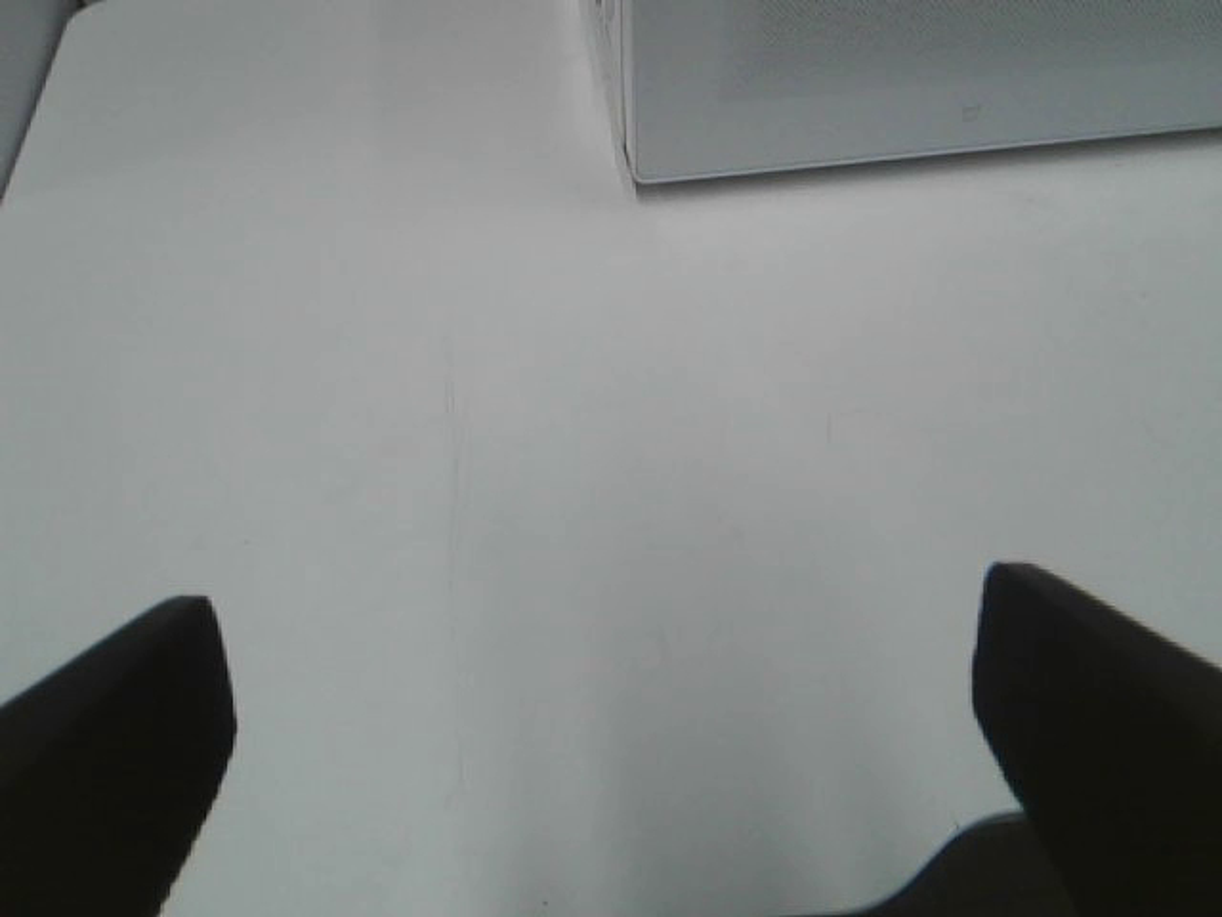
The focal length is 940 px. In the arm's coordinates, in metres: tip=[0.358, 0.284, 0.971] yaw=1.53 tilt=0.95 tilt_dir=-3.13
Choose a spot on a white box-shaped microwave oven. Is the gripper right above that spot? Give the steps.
White box-shaped microwave oven: pixel (728, 86)
Going straight down, the gripper lands at: (643, 904)
Gap right in the image ≈ 0.049 m
Gap up in the image ≈ 0.344 m
Image right, in the arm's axes = (cos(yaw), sin(yaw)) = (cos(1.53), sin(1.53)) = (0.041, 0.999)
Image up, in the arm's axes = (-sin(yaw), cos(yaw)) = (-0.999, 0.041)
Move = gap right · image right + gap up · image up = 0.049 · (0.041, 0.999) + 0.344 · (-0.999, 0.041) = (-0.342, 0.063) m
Goal = tip + move = (0.358, 0.284) + (-0.342, 0.063) = (0.016, 0.347) m
Length of the move = √((-0.342)² + 0.063²) = 0.348 m
Lined up (within 0.02 m)? 0.348 ≥ 0.02, so no
